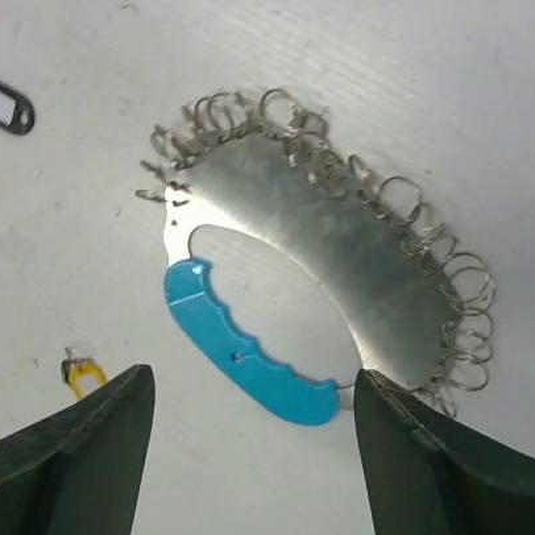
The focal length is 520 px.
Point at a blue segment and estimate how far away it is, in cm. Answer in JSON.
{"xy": [306, 402], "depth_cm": 27.7}
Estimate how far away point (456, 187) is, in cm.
23.0
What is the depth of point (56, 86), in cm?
26.9
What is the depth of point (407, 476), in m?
0.10
